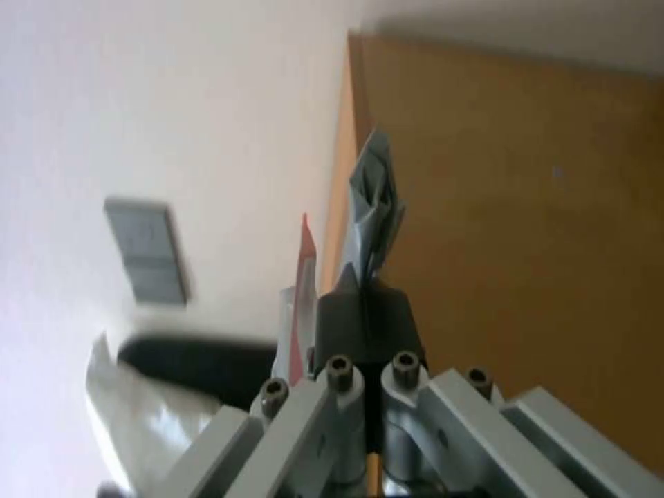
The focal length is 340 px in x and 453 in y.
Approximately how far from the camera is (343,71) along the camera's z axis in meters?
0.38

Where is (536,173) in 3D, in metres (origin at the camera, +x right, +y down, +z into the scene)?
(0.154, -0.043, 0.253)

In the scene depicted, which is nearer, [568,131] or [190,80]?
[568,131]

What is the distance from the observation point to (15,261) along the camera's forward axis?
21.53 inches

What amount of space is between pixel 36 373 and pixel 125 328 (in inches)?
11.11

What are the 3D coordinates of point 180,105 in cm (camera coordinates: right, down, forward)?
(-18.4, -13.1, 40.2)

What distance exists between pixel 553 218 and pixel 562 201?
22 millimetres

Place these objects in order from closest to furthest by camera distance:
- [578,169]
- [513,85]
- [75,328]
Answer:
1. [578,169]
2. [513,85]
3. [75,328]

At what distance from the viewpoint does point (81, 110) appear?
40.5 cm

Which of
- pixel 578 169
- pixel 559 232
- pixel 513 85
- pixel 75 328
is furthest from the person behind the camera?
pixel 75 328

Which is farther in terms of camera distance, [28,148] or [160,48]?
[28,148]

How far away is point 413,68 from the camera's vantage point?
12.77 inches

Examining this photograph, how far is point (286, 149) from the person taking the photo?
43.7cm

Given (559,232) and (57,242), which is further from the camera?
(57,242)

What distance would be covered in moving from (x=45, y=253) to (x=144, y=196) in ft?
0.71

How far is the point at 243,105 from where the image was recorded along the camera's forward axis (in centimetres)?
40.3

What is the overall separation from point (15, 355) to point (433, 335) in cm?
90.2

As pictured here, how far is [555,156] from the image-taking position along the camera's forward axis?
269 millimetres

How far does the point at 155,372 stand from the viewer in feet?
2.14

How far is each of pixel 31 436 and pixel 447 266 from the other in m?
1.21

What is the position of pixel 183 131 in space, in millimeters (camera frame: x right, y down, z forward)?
(-189, -112, 422)

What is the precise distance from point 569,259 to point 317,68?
28.6 cm

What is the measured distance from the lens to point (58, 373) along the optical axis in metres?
0.74
